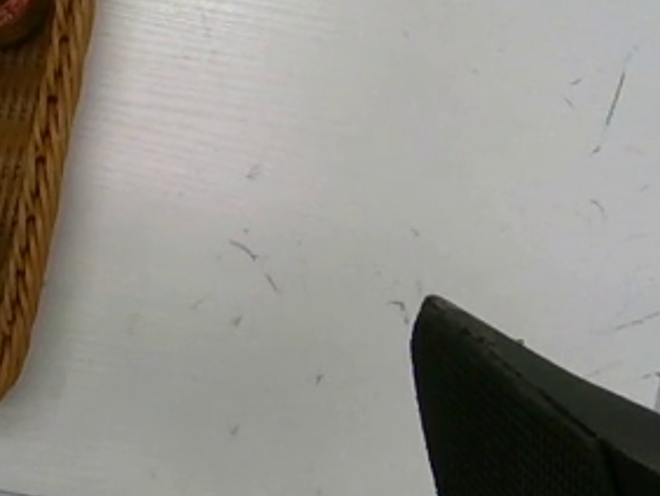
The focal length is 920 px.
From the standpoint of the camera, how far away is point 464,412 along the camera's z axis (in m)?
0.129

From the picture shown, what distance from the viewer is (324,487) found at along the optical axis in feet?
1.571

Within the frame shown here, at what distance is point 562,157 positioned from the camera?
1.632ft

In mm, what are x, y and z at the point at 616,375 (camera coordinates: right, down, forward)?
(147, 66, 511)

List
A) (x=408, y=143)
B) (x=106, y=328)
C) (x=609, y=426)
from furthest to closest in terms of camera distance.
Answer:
(x=408, y=143), (x=106, y=328), (x=609, y=426)

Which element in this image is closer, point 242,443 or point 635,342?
point 242,443

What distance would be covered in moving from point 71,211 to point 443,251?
0.624ft

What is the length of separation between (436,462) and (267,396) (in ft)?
1.093

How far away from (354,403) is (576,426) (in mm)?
387

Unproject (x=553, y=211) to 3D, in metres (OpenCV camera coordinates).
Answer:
(0.113, -0.019, 0.498)

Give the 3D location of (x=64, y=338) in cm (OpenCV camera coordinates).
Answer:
(-13.2, 4.5, 44.4)

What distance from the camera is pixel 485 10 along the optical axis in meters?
0.483

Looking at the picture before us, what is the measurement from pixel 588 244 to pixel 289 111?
0.172 metres

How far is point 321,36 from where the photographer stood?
46.4cm

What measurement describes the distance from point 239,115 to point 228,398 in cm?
14.3

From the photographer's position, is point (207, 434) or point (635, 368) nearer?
point (207, 434)

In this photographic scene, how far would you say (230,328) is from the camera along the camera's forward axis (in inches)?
18.22

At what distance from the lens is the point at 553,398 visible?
10.5 centimetres

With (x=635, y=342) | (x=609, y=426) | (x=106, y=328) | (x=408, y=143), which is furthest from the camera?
(x=635, y=342)

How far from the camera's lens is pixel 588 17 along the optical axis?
1.628 feet

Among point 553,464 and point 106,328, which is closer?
point 553,464

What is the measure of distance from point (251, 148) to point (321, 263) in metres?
0.068

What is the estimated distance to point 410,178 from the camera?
18.88 inches
